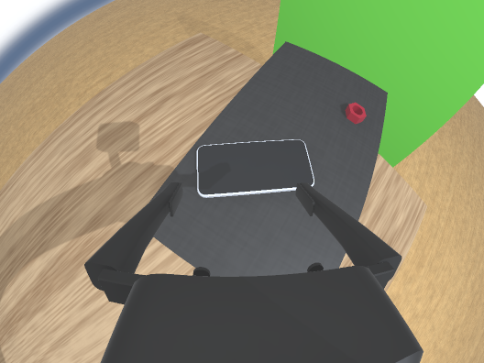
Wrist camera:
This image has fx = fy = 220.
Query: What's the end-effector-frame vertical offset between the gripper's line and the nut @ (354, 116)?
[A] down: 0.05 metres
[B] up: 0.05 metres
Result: B
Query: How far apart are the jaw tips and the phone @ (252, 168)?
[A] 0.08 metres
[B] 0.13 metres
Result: B
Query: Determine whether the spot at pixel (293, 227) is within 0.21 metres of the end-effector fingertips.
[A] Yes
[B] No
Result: A
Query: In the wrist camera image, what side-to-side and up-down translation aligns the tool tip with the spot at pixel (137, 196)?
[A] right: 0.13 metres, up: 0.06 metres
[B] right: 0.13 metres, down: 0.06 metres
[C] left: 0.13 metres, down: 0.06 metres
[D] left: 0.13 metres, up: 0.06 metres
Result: C
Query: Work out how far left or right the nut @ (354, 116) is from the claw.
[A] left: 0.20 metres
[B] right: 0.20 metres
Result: B
